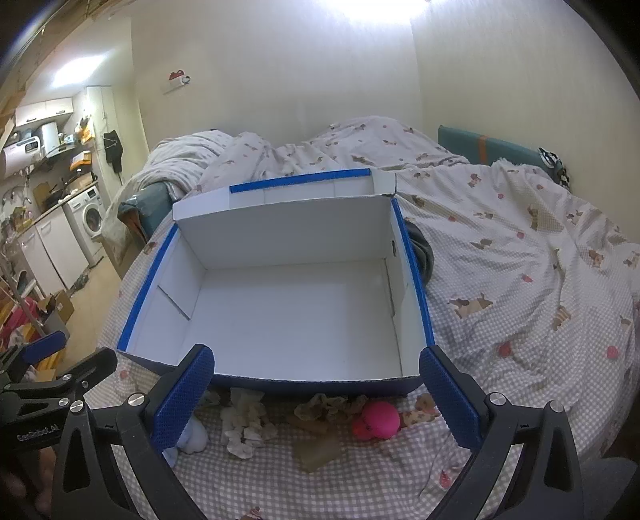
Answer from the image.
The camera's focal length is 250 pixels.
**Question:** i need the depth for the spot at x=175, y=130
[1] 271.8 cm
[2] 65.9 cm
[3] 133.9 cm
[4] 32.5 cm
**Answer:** 3

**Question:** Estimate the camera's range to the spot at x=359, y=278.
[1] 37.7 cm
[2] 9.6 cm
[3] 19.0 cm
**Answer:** 1

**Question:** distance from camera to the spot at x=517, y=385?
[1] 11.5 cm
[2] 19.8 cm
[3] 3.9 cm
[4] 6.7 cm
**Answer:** 2

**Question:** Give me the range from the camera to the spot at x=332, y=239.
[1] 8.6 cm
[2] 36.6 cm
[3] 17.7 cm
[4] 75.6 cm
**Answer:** 2

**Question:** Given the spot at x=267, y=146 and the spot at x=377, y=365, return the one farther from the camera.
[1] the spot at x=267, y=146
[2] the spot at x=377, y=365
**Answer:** 1

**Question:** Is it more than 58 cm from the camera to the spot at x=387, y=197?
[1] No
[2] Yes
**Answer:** 1

